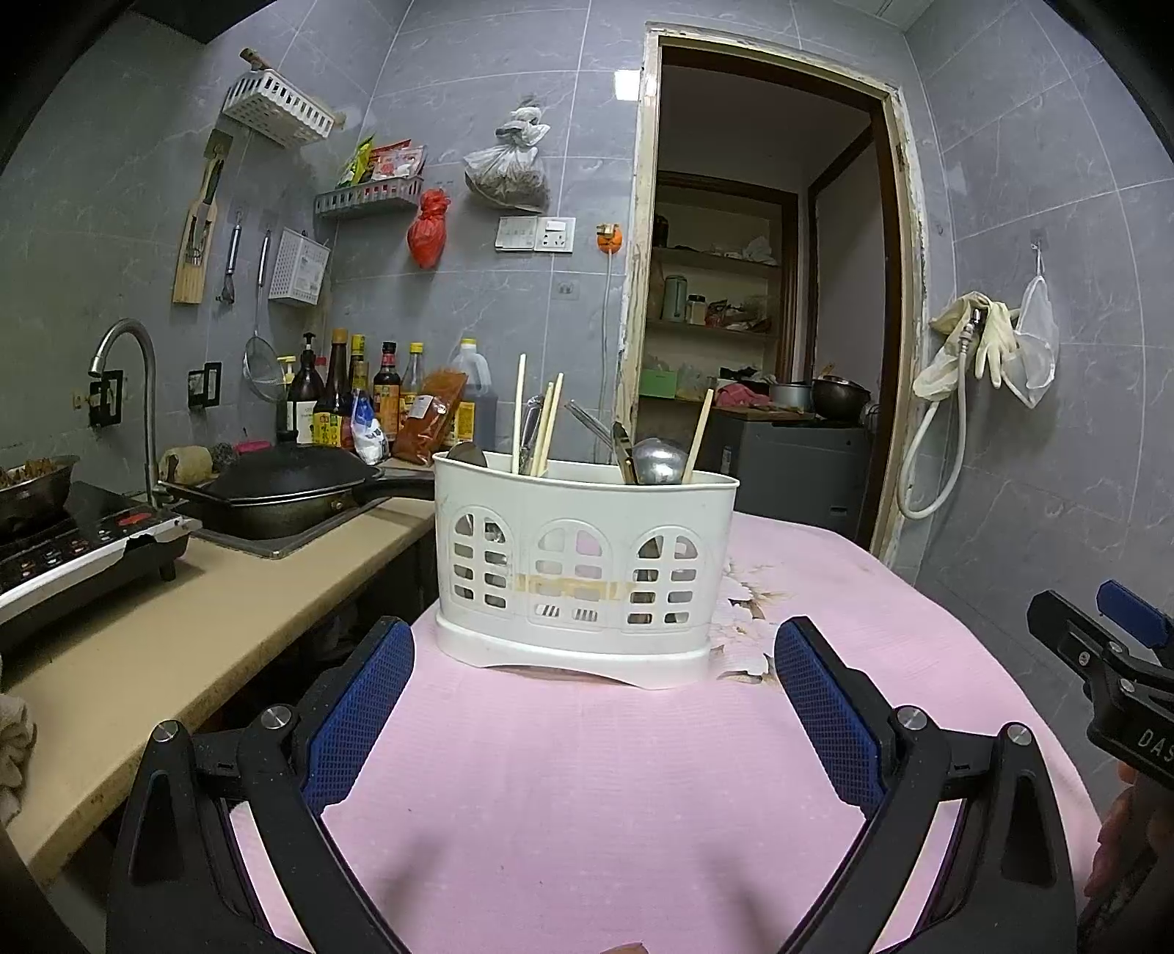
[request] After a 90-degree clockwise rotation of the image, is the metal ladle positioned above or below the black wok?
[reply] below
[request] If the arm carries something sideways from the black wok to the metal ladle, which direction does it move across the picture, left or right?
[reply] right
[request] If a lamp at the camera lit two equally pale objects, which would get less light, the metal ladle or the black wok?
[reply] the black wok
